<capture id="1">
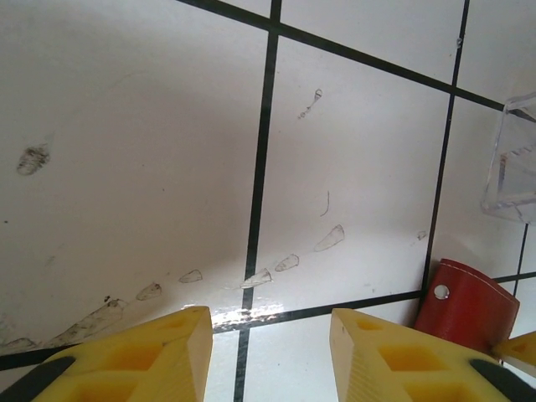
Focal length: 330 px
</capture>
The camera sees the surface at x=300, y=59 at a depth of 0.112 m.
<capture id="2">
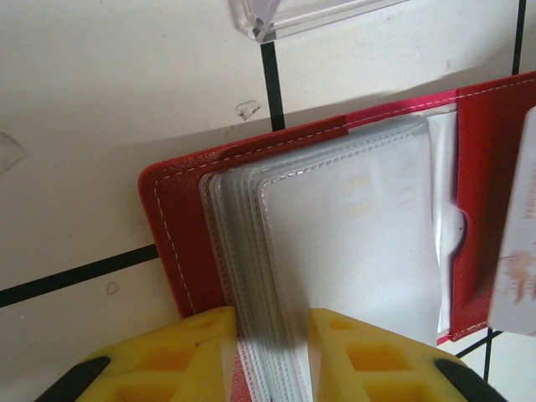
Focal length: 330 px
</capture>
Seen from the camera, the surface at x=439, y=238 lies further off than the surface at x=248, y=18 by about 0.041 m.
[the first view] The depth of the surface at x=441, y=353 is 0.065 m.
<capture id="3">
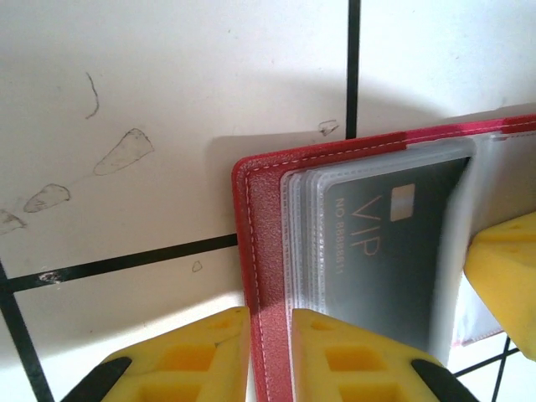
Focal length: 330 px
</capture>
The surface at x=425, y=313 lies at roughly 0.133 m from the camera.
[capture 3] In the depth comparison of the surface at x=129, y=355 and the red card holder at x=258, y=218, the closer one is the surface at x=129, y=355.
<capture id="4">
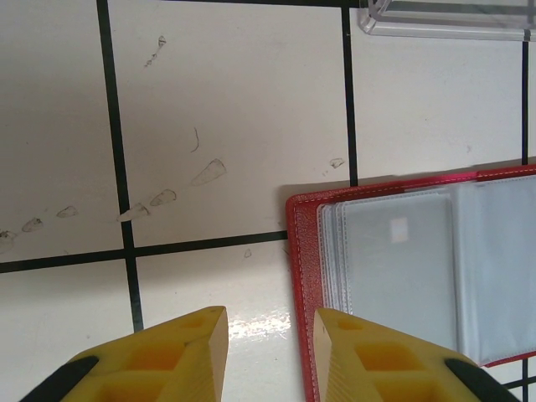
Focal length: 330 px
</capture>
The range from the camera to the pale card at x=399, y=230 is 0.150 m.
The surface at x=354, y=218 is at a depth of 0.146 m.
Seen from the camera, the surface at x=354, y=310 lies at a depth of 0.148 m.
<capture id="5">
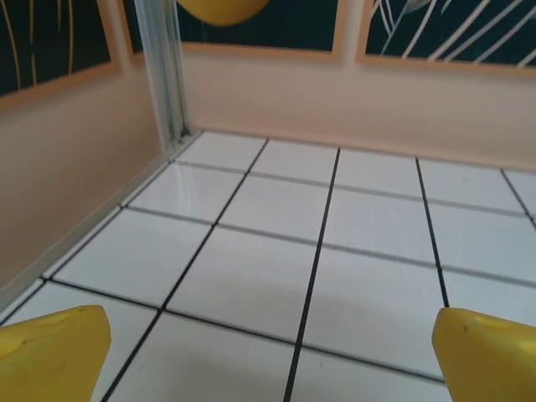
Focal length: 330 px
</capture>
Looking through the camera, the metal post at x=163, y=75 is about 0.466 m away.
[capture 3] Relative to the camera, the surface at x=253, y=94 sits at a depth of 0.088 m.
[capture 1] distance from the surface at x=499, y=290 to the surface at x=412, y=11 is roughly 0.137 m
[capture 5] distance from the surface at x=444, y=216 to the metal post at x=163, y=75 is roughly 0.402 m
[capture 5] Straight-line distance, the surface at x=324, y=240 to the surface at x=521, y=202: 0.232 m.
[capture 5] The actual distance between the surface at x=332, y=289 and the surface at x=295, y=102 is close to 0.305 m.
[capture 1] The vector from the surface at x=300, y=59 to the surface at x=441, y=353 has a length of 0.095 m.
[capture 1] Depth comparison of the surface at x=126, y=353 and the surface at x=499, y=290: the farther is the surface at x=499, y=290.
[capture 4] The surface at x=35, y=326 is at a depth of 0.127 m.
